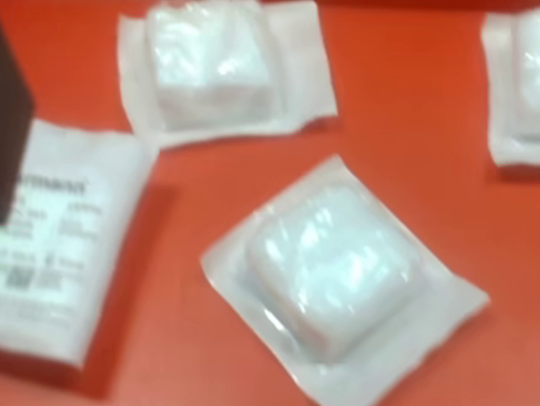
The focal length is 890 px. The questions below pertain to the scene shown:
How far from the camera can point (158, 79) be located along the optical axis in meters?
0.357

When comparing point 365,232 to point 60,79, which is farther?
point 60,79

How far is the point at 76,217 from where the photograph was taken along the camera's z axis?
1.057 ft

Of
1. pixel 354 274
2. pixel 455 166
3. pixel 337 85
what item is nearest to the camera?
pixel 354 274

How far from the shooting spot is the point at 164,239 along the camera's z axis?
1.144ft

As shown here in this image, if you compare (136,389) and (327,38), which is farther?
(327,38)

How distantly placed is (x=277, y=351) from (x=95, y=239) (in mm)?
75

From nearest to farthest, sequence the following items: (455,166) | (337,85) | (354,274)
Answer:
(354,274)
(455,166)
(337,85)

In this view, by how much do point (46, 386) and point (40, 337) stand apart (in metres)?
0.028

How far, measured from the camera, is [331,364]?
312 mm

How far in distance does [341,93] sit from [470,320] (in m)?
0.116

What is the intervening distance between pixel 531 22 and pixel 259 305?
0.527 feet

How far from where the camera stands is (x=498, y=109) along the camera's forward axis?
0.366 meters

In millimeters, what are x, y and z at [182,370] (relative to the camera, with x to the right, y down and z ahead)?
(-31, 60, 321)

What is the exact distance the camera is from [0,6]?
415 millimetres

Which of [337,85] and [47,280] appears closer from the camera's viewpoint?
[47,280]

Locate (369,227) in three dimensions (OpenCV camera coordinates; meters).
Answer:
(0.035, 0.009, 0.317)

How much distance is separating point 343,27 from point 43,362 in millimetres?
193

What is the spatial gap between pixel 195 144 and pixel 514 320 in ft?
0.480

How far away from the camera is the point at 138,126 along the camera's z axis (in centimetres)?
37.3

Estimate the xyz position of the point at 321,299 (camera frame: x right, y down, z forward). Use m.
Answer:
(0.017, 0.033, 0.305)

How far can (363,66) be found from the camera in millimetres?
389

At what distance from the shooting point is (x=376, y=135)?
371 millimetres
